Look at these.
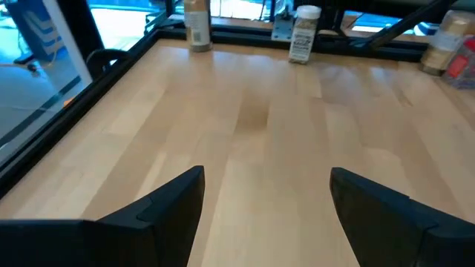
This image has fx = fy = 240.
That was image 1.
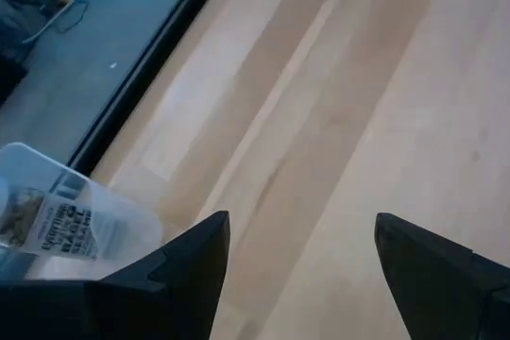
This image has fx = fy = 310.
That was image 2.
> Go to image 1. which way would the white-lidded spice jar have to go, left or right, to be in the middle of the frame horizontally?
left
